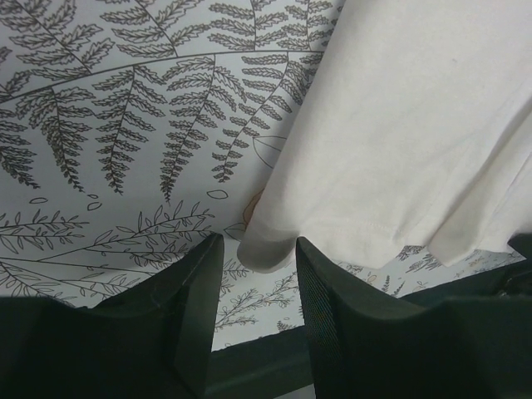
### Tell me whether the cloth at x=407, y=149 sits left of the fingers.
no

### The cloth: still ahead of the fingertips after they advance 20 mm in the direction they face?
yes

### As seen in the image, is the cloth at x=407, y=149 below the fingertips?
no

